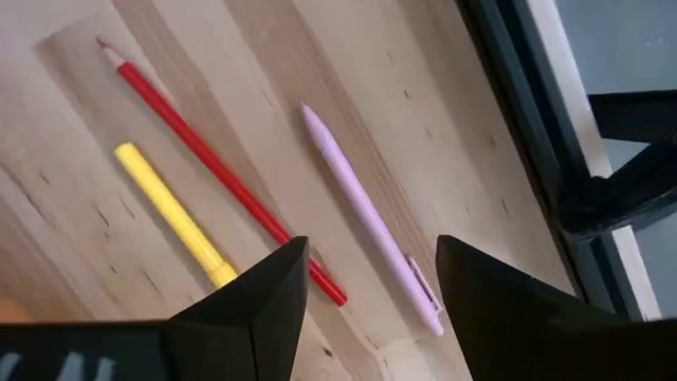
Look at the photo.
If I stand where the camera is, which way do I move my hand to go from the lilac pen near (370,217) to the yellow pen near (175,217), right or left?
Answer:
left
With the camera looking straight north, which compass direction, east or west, leads from the yellow pen near (175,217) toward the lilac pen near (370,217)?
Answer:
east
